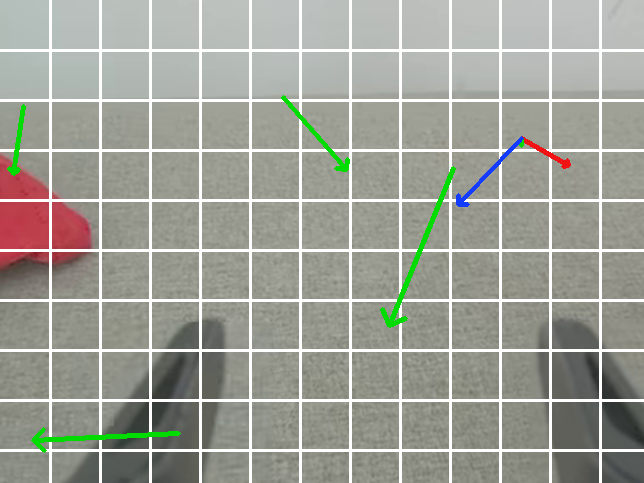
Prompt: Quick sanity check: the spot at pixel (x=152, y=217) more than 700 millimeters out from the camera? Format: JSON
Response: {"value": false}

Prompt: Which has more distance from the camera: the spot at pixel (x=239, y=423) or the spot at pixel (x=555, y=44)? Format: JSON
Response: {"value": "spot at pixel (x=555, y=44)"}

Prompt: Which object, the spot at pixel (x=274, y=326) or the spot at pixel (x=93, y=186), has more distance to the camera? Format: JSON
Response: {"value": "spot at pixel (x=93, y=186)"}

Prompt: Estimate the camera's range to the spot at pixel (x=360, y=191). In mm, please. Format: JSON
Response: {"value_mm": 359}

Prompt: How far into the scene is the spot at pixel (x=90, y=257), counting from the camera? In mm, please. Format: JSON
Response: {"value_mm": 319}

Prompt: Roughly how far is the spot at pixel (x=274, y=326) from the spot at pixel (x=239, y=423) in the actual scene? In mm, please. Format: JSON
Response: {"value_mm": 45}

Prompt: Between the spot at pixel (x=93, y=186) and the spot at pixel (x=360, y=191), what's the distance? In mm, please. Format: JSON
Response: {"value_mm": 120}

